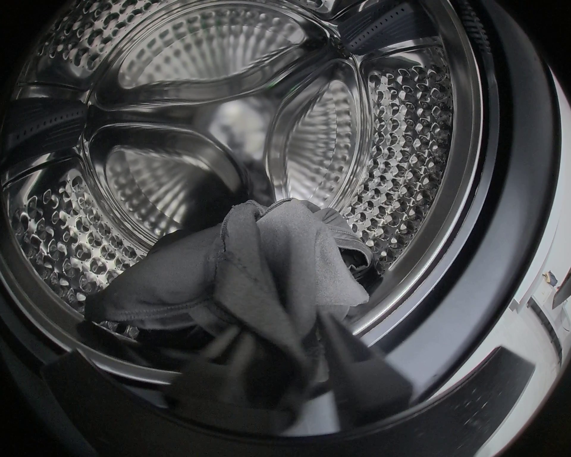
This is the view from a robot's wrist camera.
- Say which is nearer to the lens: pixel (391,318) or pixel (179,204).
- pixel (391,318)
- Depth to pixel (269,144), please.
- about 20.1 cm
- Camera-to-pixel (332,90) range?
- about 20.5 cm
- Give me the direct distance from pixel (332,90) to pixel (391,318).
- about 33.0 cm
- is the camera less than 10 cm away from pixel (285,162)
- no
- What's the length of the vector from pixel (163,202) to pixel (285,162)?
- about 21.5 cm
- I'm checking: pixel (163,202) further than 10 cm from the camera?
- yes
- Using depth, how far is pixel (269,144) from pixel (303,162)?
- about 7.3 cm
